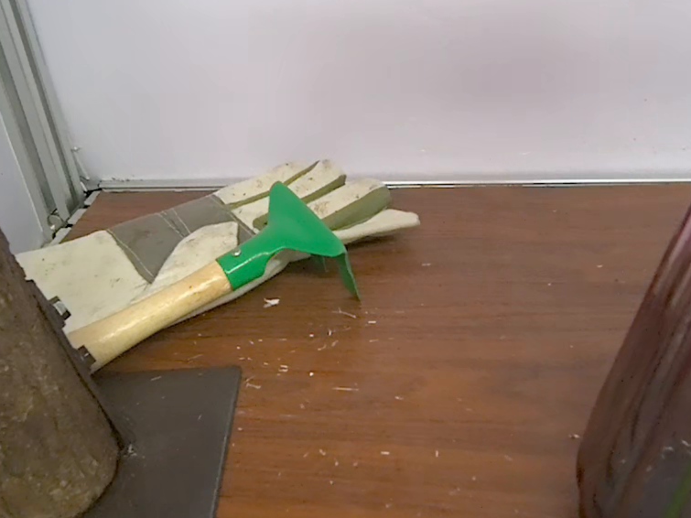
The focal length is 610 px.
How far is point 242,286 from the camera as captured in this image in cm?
34.2

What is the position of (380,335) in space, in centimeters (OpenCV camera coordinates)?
(1.8, 3.9, 32.4)

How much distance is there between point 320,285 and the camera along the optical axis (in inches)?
14.33

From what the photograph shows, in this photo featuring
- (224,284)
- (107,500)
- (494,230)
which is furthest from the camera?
(494,230)

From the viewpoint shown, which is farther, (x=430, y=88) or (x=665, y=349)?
(x=430, y=88)

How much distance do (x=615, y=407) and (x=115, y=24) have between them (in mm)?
433

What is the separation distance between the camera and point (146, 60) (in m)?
0.481

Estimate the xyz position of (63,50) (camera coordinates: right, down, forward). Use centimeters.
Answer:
(-22.1, -15.1, 48.5)

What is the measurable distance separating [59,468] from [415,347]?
0.561 ft

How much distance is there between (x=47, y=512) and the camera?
0.226 meters

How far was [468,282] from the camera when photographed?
358 millimetres

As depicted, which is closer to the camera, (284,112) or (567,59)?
(567,59)

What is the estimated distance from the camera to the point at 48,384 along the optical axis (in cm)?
21.5

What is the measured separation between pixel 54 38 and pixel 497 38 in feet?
1.106

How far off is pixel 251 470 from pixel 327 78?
0.989 feet

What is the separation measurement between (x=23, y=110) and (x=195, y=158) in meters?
0.136

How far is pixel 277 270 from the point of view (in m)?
0.360

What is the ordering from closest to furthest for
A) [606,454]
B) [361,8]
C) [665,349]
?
[665,349], [606,454], [361,8]

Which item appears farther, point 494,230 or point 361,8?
point 361,8

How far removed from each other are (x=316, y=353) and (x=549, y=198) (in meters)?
0.213

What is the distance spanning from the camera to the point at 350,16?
0.447 meters

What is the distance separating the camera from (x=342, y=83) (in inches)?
18.58

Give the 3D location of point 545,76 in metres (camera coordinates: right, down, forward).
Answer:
(0.146, -0.123, 0.455)
